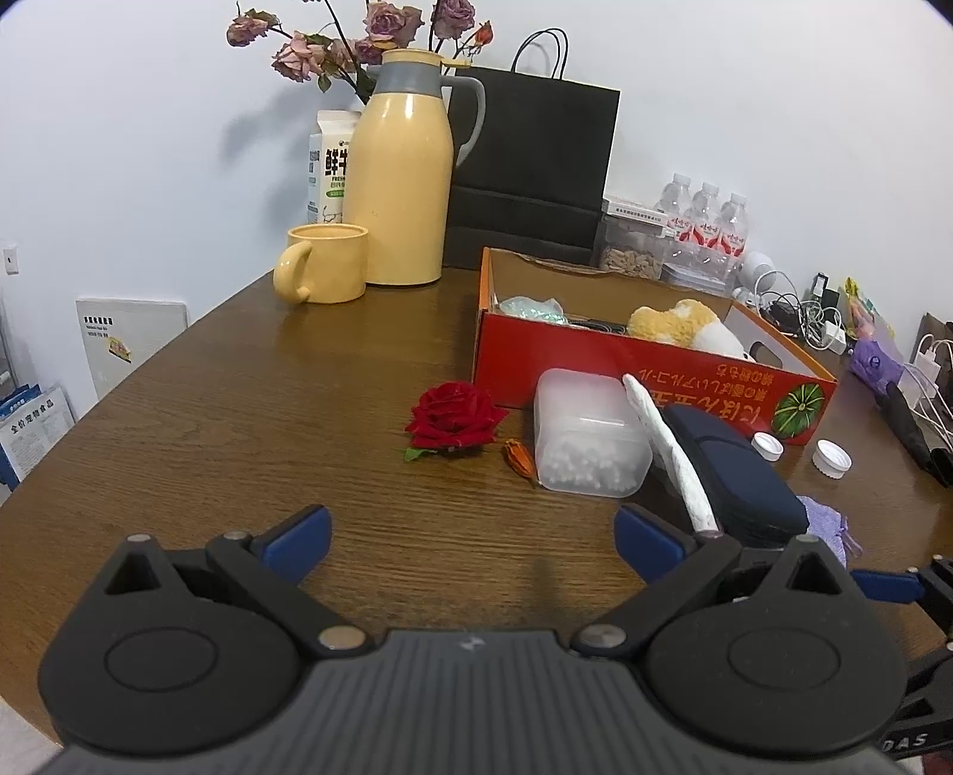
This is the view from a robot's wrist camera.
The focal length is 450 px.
Q1. If this image had been mistakenly mirrored left-to-right, on which side of the mug would the yellow-white plush toy appear, right or left?
A1. left

Q2. After rotating the frame by 180°, which direction from the yellow-white plush toy, left or right, would you look to find the mug?
A2. right

Q3. Scanning the photo bottom row first and moving up, which gets encountered earlier, the red rose at (454, 415) or the mug?
A3. the red rose

